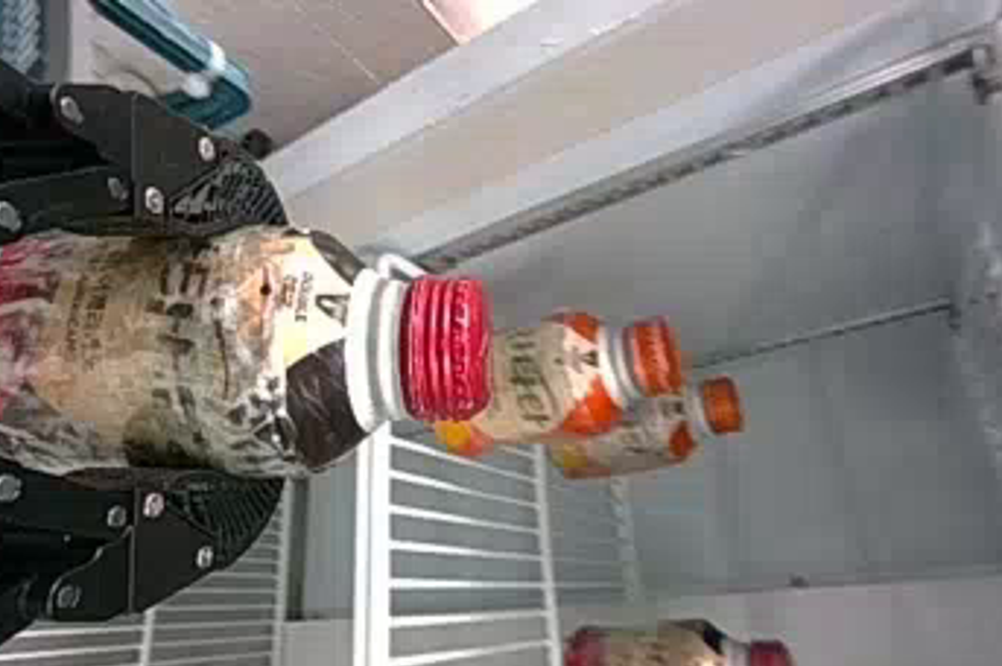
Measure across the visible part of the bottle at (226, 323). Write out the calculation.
Real size ≈ 5.7 cm
Edge pixels: (226, 235), (226, 468)
Size in the image = 468 − 235 = 233 px
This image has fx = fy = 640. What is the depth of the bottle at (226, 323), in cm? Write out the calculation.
Distance from the camera = focal length × real size ÷ size in the image = 640 × 5.7 ÷ 233 = 15.7 cm
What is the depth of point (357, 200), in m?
0.33
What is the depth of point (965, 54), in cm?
24.7
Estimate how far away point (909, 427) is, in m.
0.48
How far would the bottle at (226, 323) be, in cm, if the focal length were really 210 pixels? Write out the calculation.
Distance from the camera = focal length × real size ÷ size in the image = 210 × 5.7 ÷ 233 = 5.1 cm
